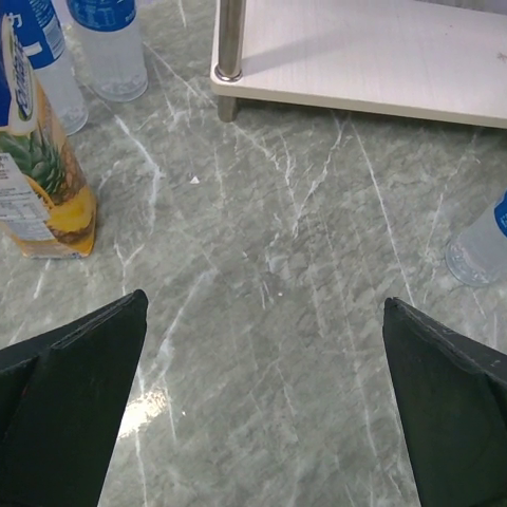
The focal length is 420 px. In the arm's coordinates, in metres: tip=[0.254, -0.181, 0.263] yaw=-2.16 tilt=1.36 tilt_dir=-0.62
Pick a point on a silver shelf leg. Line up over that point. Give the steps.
Silver shelf leg: at (231, 15)
Spot straight below the gripper: (227, 402)
Error right in the picture ≈ -0.029 m
Error up in the picture ≈ 0.316 m
Picture right, in the arm's axes = (cos(yaw), sin(yaw)) = (cos(-2.16), sin(-2.16)) = (-0.556, -0.831)
Picture up, in the arm's axes = (-sin(yaw), cos(yaw)) = (0.831, -0.556)
Move = error right × picture right + error up × picture up = -0.029 × (-0.556, -0.831) + 0.316 × (0.831, -0.556) = (0.279, -0.152) m
Goal = tip + move = (0.254, -0.181) + (0.279, -0.152) = (0.533, -0.333) m
Distance to move = √(0.279² + (-0.152)²) = 0.318 m
Lined up before the move (within 0.02 m)? 0.318 ≥ 0.02, so no
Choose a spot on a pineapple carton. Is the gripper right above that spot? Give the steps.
Pineapple carton: at (8, 152)
Spot straight below the gripper: (227, 402)
Error right in the picture ≈ -0.158 m
Error up in the picture ≈ 0.124 m
Picture right, in the arm's axes = (cos(yaw), sin(yaw)) = (cos(-2.16), sin(-2.16)) = (-0.556, -0.831)
Picture up, in the arm's axes = (-sin(yaw), cos(yaw)) = (0.831, -0.556)
Move = error right × picture right + error up × picture up = -0.158 × (-0.556, -0.831) + 0.124 × (0.831, -0.556) = (0.191, 0.062) m
Goal = tip + move = (0.254, -0.181) + (0.191, 0.062) = (0.445, -0.119) m
Distance to move = √(0.191² + 0.062²) = 0.201 m
Lined up (within 0.02 m)? 0.201 ≥ 0.02, so no
